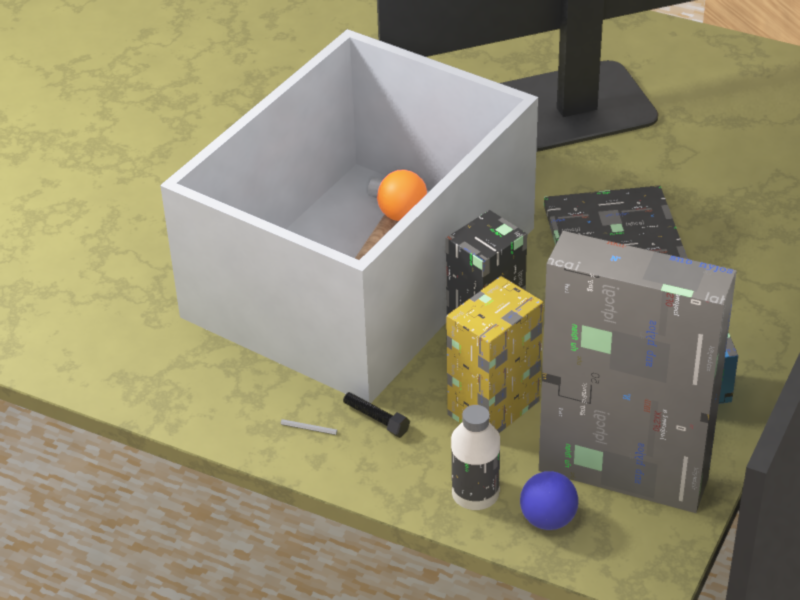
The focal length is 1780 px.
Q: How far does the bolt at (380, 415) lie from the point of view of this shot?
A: roughly 2.2 meters
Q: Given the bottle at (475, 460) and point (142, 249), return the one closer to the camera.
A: the bottle at (475, 460)
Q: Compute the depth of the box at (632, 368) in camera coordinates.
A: roughly 1.9 meters
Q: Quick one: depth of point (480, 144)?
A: roughly 2.2 meters
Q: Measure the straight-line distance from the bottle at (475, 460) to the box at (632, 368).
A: roughly 0.2 meters
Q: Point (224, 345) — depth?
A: roughly 2.3 meters
